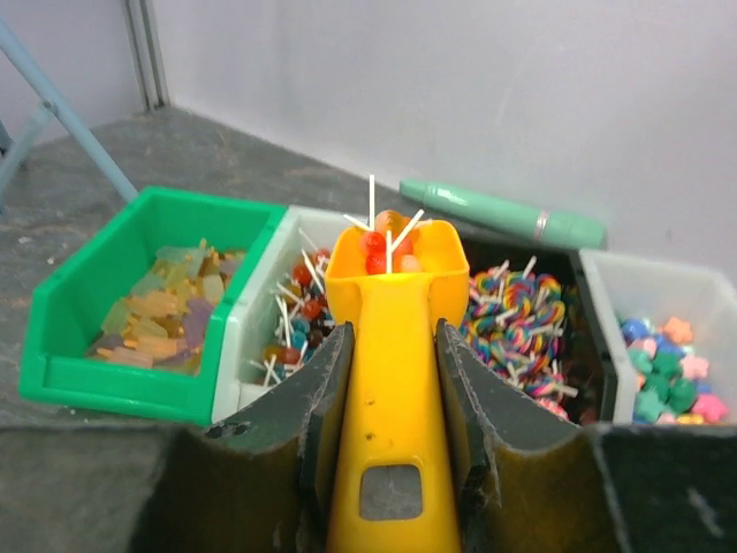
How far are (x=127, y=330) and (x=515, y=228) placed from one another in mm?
385

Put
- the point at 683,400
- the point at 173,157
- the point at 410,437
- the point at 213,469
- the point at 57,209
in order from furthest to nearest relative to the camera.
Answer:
1. the point at 173,157
2. the point at 57,209
3. the point at 683,400
4. the point at 410,437
5. the point at 213,469

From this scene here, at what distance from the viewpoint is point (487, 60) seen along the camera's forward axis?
51.2cm

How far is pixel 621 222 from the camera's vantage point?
50.9 centimetres

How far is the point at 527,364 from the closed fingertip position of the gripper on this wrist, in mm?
229

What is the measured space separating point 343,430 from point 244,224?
0.342 metres

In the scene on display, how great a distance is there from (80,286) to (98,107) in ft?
1.768

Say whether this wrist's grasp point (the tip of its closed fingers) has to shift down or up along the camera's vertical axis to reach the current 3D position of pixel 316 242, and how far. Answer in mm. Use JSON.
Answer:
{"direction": "up", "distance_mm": 45}

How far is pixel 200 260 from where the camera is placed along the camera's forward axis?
1.401 ft

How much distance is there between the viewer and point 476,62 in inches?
20.42

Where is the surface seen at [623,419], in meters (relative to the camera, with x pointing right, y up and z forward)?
(0.153, -0.086, 0.287)

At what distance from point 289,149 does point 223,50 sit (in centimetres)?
17.1

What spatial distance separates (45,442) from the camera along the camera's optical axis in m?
0.035

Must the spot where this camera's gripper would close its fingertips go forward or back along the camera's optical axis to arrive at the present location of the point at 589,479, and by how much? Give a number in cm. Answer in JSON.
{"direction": "back", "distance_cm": 11.0}

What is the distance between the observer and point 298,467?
6.9 cm

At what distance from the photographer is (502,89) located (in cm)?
51.6

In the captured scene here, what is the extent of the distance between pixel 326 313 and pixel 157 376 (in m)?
0.131

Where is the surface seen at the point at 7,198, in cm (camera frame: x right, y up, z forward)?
(-37.5, 8.1, 54.2)

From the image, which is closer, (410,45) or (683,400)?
(683,400)

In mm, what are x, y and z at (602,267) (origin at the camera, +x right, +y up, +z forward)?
(190, 7, 391)

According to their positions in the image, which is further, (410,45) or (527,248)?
(410,45)

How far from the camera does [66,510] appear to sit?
3.2cm

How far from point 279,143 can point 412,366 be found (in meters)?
0.633

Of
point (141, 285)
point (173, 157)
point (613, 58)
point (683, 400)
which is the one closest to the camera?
point (683, 400)

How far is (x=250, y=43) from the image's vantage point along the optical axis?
676 mm

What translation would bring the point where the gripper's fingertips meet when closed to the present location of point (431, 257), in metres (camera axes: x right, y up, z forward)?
(0.020, 0.026, 0.072)

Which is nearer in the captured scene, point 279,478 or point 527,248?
point 279,478
